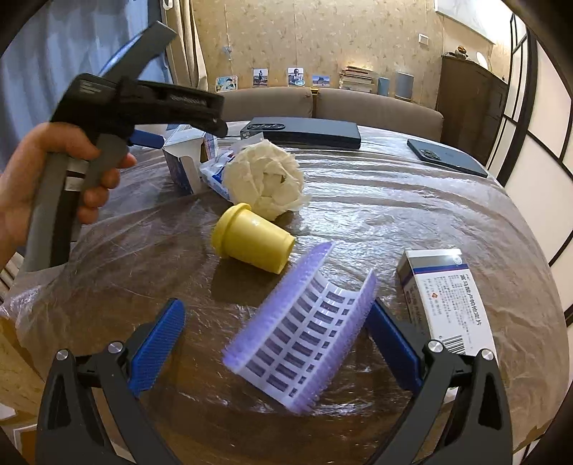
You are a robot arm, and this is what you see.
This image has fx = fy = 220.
What distance separates the yellow plastic cup near 254,240 from the opened box near 186,157, in millimetres? Format: JSON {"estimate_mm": 108}
I want to know how far the white medicine box near 444,297 is from the spot at pixel 415,182. Answer in millimetres. Format: JSON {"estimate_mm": 150}
which of the spot at pixel 140,158 and the yellow plastic cup near 254,240 does the camera see from farther away
Format: JSON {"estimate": "spot at pixel 140,158"}
What's the camera depth reading for the round table near 412,215, in millimetres? Format: JSON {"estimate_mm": 164}
Next, the distance between the spot at pixel 417,93 and the round table near 412,215. Answer in millimetres. Format: JSON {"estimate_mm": 1841}
Need to know the nearer one: the white medicine box near 444,297 or the opened box near 186,157. Format: JSON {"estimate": "white medicine box"}
What's the 3D distance the spot at pixel 233,98 to the spot at pixel 366,92, in millimetres? Format: JSON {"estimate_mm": 904}
Which one is more in the foreground, the spot at pixel 95,242 or the spot at pixel 366,92? Format: JSON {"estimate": "spot at pixel 95,242"}
